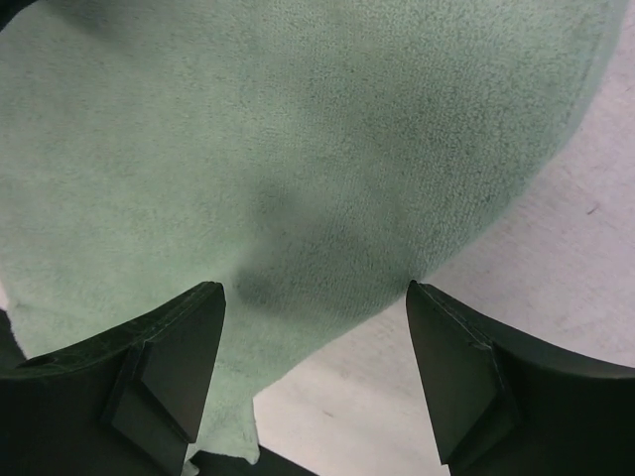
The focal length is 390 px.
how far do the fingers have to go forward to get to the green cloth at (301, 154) about 4.0 cm
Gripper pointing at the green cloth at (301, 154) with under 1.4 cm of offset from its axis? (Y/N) N
